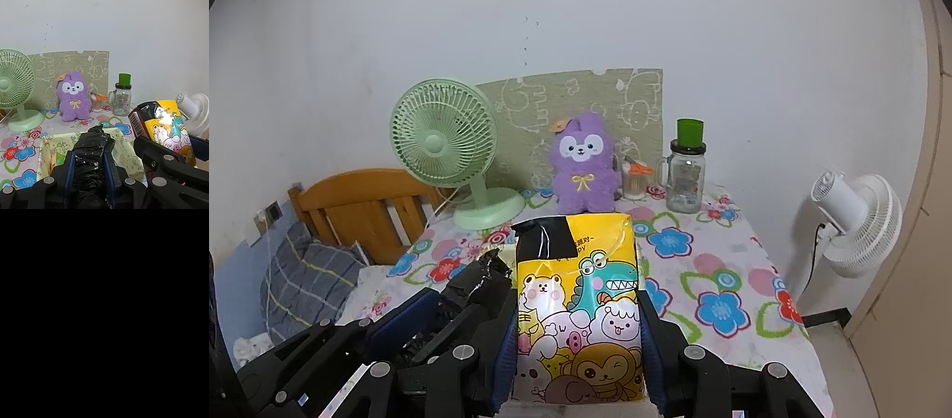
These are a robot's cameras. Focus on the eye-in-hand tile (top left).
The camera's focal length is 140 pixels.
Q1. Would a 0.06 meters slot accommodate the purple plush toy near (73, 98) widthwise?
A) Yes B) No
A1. B

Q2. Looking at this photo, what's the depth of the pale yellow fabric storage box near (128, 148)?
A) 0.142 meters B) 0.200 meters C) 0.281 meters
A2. C

